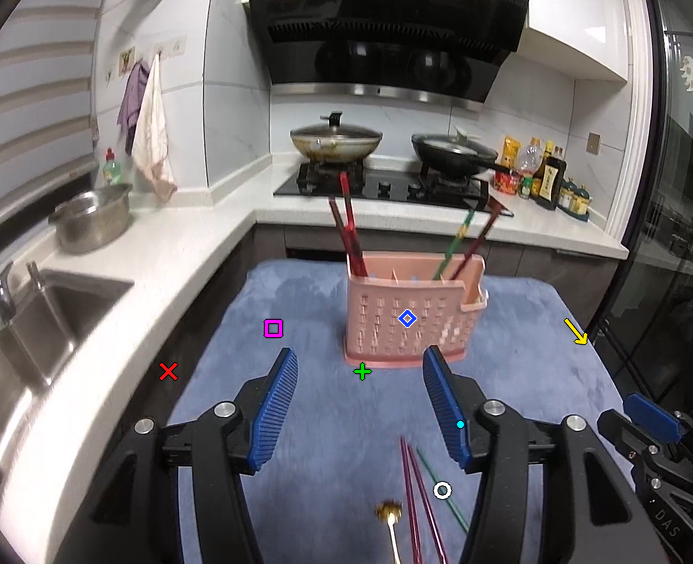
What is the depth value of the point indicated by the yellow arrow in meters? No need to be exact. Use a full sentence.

From the lens, the point indicated by the yellow arrow is about 0.42 m away.

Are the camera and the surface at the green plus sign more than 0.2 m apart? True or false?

true

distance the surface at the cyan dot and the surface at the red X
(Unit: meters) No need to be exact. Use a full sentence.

A string stretched from the surface at the cyan dot to the surface at the red X would measure 0.48 m.

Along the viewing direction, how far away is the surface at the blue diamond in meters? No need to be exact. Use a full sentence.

The range from the camera to the surface at the blue diamond is 0.35 m.

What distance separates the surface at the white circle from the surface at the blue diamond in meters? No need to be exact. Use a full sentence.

The actual distance between the surface at the white circle and the surface at the blue diamond is close to 0.21 m.

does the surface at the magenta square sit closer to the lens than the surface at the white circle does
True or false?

false

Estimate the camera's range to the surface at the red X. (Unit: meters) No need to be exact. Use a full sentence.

The camera depth at the surface at the red X is 0.41 m.

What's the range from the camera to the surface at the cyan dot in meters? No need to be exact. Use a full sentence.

The estimated depth of the surface at the cyan dot from the camera is 0.07 m.

